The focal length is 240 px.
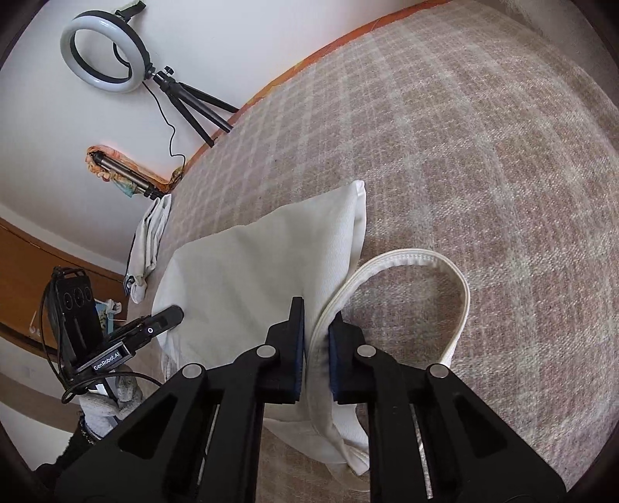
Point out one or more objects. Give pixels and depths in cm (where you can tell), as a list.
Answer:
- ring light (105, 56)
- blanket (464, 136): 11.3 cm

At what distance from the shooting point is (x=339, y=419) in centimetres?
9.6

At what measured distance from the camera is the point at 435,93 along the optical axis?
136mm

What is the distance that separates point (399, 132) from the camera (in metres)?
0.146

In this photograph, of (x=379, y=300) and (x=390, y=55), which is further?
(x=390, y=55)

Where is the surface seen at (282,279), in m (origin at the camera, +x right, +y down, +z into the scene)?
(-0.018, 0.023, 0.157)

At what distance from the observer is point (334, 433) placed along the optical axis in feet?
0.301

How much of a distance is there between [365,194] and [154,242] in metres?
0.503

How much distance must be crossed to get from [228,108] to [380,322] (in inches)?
20.57

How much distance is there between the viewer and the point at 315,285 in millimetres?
113

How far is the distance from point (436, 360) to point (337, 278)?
0.063m

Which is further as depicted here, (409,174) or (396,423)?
(409,174)

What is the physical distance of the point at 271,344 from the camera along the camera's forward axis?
0.086 metres

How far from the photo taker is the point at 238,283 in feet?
0.582

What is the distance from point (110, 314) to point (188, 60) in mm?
1113

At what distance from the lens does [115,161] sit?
514 mm

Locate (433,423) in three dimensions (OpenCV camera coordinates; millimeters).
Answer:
(36, 53, 48)

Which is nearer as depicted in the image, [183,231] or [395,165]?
[395,165]
